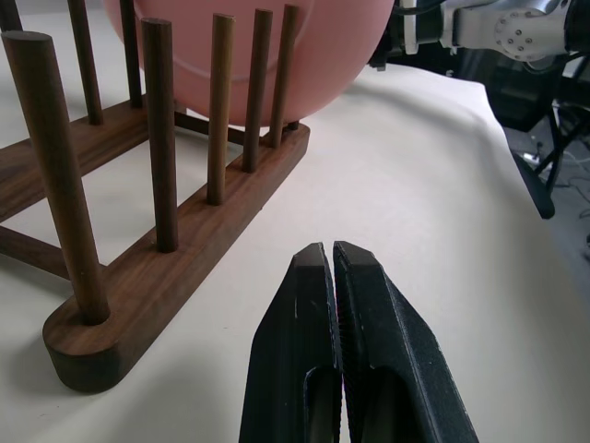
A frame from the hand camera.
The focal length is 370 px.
In camera coordinates, point (371,294) has a depth of seven centimetres.
In camera coordinates, point (236,259) has a depth of seventeen centimetres.
In camera coordinates, point (479,365) has a depth of fifteen centimetres.
